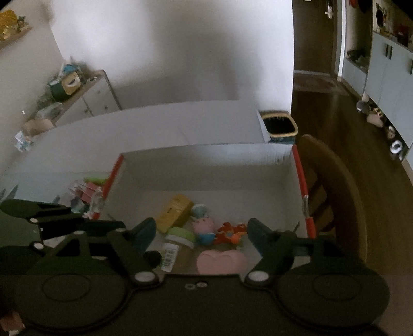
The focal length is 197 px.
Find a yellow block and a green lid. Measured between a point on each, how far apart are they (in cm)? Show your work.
Yellow block: at (175, 213), depth ≈ 29.7 cm
Green lid: at (181, 234), depth ≈ 26.1 cm
Gap in the image plane ≈ 2.7 cm
Depth gap = 29.7 - 26.1 = 3.6 cm
Total distance = sqrt(gap in the image plane^2 + depth gap^2) = sqrt(2.7^2 + 3.6^2) = 4.5 cm
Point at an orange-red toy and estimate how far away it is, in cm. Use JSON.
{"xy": [229, 232], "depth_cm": 26.4}
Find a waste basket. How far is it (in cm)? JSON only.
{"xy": [279, 126], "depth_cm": 109.6}
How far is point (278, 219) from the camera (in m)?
0.28
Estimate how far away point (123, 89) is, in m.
1.15
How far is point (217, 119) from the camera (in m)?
0.48
